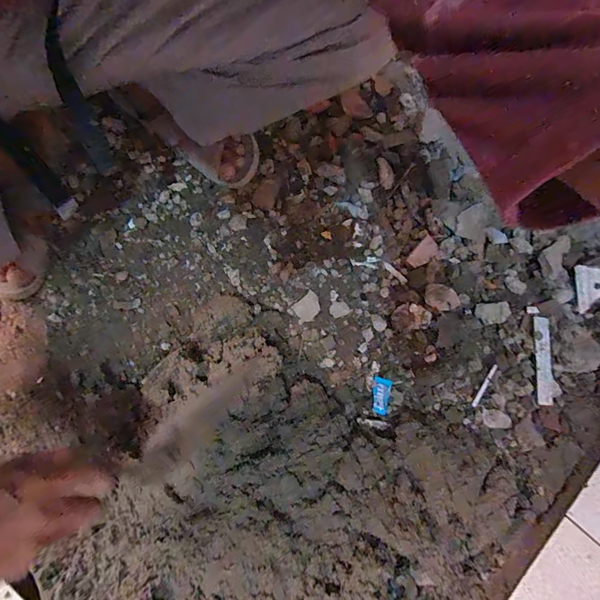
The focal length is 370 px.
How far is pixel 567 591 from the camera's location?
0.455m

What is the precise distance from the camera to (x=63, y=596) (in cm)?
44.4

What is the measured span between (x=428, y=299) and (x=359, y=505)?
0.284m

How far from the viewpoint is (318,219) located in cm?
56.8

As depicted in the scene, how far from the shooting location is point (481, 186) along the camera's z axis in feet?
1.890

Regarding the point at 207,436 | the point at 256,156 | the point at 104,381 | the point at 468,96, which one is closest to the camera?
the point at 468,96

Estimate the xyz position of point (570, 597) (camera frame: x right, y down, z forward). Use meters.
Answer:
(0.331, 0.363, 0.452)

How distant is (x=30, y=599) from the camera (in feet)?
1.445

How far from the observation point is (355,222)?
56.6 centimetres

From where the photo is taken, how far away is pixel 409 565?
48.6 centimetres

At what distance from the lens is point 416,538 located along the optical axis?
0.435 metres

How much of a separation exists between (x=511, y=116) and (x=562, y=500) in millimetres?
544

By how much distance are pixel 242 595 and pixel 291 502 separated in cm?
12.6

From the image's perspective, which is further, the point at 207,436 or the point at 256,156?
the point at 256,156

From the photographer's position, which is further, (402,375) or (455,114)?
(402,375)

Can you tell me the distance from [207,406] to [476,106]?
1.376ft

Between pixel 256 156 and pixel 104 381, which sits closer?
pixel 104 381

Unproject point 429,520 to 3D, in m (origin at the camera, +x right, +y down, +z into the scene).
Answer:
(0.161, 0.273, 0.457)

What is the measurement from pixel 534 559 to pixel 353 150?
0.623 m

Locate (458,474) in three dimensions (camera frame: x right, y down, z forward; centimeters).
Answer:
(19.4, 21.4, 45.3)

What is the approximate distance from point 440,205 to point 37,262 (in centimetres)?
60.9

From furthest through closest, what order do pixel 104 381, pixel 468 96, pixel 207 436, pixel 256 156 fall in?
pixel 256 156
pixel 104 381
pixel 207 436
pixel 468 96

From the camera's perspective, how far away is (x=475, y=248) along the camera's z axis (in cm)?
56.9
